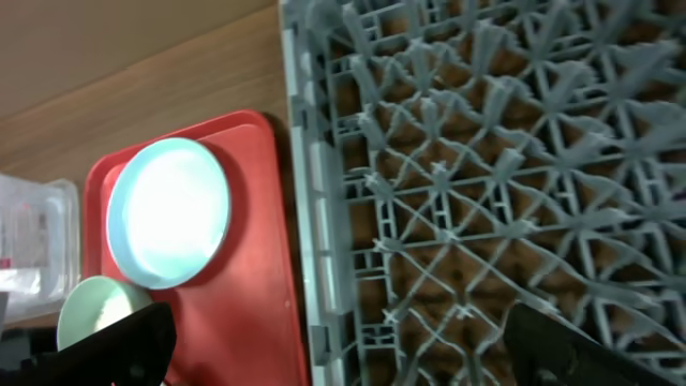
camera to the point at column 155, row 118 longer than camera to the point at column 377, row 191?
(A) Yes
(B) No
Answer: A
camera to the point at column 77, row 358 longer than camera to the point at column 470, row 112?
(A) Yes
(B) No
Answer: B
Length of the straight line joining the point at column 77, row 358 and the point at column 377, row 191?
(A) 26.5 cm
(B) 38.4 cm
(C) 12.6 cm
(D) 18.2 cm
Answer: A
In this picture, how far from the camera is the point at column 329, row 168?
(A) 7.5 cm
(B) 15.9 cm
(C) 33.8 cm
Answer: C
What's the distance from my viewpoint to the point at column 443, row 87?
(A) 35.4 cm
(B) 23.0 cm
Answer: A
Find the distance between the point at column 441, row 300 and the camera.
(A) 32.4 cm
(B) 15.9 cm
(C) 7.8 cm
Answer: A
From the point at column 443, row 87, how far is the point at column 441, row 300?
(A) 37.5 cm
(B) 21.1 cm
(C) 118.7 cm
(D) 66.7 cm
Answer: B
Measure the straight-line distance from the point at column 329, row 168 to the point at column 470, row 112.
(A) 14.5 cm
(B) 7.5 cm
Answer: A
